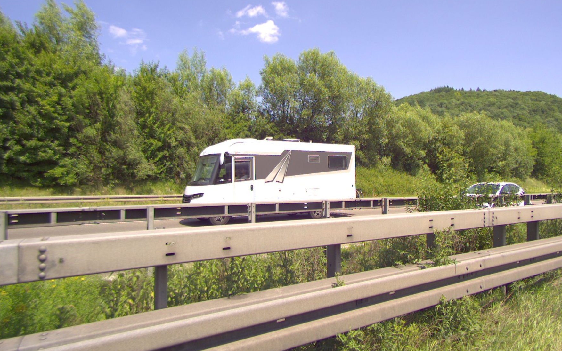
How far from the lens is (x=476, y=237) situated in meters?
4.64

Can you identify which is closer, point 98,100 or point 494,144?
point 98,100

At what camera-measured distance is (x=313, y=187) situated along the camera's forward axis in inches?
492

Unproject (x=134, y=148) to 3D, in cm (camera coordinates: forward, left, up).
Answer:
(2089, 960, 172)

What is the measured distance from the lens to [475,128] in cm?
4298

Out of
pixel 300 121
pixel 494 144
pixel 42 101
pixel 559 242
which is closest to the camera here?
pixel 559 242

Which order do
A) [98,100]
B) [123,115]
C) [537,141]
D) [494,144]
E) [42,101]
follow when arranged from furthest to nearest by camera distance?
1. [537,141]
2. [494,144]
3. [123,115]
4. [98,100]
5. [42,101]

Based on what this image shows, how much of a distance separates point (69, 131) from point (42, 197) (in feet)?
20.7

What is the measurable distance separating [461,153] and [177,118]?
37027 millimetres

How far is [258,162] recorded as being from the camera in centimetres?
1112

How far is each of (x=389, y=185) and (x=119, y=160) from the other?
24.0m

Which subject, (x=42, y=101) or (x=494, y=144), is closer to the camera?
(x=42, y=101)

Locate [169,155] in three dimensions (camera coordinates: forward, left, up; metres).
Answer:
(23.08, 8.10, 1.37)

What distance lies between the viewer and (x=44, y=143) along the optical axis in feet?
62.2

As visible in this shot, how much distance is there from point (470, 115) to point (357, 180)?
122 ft

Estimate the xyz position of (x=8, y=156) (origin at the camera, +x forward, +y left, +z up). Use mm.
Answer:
(18812, 15998, 1080)

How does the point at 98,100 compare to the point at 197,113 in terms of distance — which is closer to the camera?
the point at 98,100

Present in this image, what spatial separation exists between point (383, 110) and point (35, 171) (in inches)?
1181

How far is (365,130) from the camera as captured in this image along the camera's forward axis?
1325 inches

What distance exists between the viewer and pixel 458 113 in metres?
43.9

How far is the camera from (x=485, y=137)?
4299 cm

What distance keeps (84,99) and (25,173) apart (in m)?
5.39

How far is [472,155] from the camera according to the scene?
143ft
